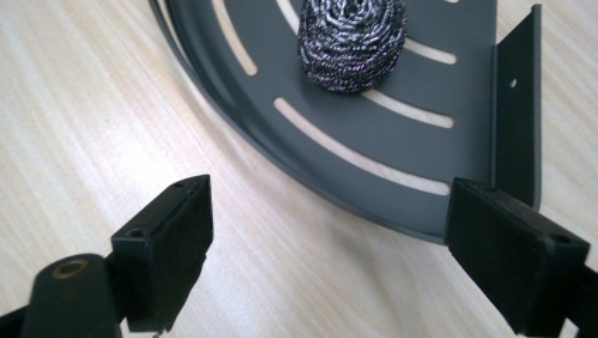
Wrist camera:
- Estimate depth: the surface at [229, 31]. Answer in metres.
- 0.197 m
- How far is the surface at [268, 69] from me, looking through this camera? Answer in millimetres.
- 192 mm
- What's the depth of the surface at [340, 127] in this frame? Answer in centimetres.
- 18.5 cm
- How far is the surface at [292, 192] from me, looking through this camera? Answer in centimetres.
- 18.3 cm
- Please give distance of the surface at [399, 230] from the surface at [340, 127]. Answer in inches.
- 2.7 in
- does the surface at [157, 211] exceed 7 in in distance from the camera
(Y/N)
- N
